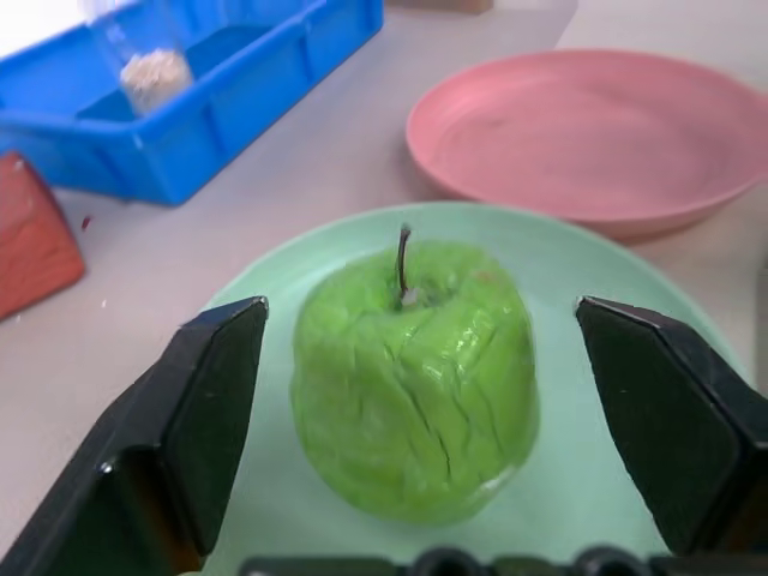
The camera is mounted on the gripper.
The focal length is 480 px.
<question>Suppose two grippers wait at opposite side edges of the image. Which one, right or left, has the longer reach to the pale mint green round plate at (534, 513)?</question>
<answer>left</answer>
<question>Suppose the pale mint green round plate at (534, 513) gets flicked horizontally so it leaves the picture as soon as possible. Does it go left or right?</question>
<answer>right</answer>
